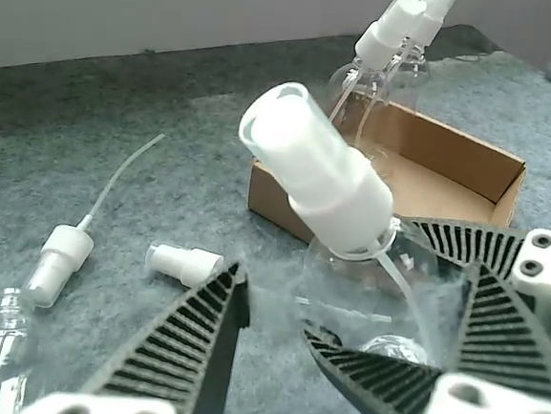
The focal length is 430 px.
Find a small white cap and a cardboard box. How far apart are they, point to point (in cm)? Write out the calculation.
Small white cap: pixel (381, 40), depth ≈ 24.8 cm
Cardboard box: pixel (444, 174), depth ≈ 37.0 cm
Offset across the image ≈ 10.8 cm
Depth offset = 37.0 - 24.8 = 12.2 cm
Distance = √(offset across the image² + depth offset²) = √(10.8² + 12.2²) = 16.3 cm
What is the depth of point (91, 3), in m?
0.391
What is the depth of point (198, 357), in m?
0.086
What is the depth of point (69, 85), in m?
0.382
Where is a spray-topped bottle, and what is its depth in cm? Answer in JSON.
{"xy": [370, 273], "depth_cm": 12.8}
